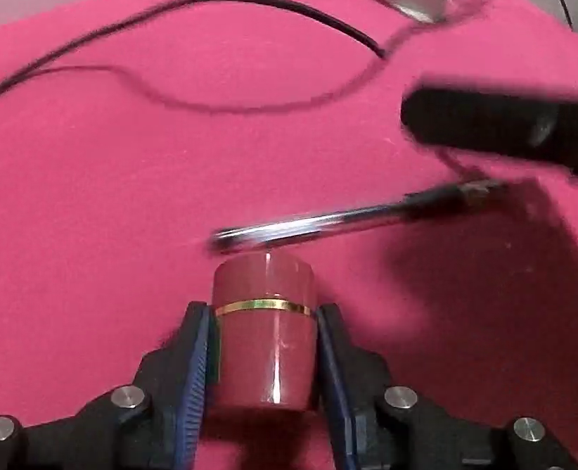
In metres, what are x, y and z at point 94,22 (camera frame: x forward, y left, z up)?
(0.239, 0.126, 0.139)

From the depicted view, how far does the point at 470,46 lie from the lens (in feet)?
1.03

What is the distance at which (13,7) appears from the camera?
0.736 ft

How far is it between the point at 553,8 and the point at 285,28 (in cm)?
87.8

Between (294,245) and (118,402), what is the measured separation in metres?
0.10

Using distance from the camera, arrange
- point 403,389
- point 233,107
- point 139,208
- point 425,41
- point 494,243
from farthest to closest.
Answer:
point 425,41 > point 233,107 > point 494,243 > point 139,208 > point 403,389

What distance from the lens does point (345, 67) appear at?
0.25 m

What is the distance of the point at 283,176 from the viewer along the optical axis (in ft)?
0.61

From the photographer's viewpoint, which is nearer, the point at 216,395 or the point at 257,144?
the point at 216,395

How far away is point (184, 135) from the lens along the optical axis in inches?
7.46

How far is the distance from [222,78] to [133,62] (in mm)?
52

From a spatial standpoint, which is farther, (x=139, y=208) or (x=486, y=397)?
(x=139, y=208)

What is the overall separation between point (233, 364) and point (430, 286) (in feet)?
0.32

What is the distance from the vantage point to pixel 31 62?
0.672 feet

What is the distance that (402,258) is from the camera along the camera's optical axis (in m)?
0.17

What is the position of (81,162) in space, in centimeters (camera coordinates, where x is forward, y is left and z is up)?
(16.9, 8.8, 3.0)

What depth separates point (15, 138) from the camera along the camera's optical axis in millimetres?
170

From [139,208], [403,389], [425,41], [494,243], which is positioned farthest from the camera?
[425,41]

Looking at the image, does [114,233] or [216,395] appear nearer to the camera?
[216,395]

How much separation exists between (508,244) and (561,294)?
0.04 m

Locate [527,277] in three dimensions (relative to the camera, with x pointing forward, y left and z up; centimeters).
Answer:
(17.9, -11.0, -2.1)

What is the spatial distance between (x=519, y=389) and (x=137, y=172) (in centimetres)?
17.8

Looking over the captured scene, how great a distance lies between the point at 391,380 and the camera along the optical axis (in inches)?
3.51
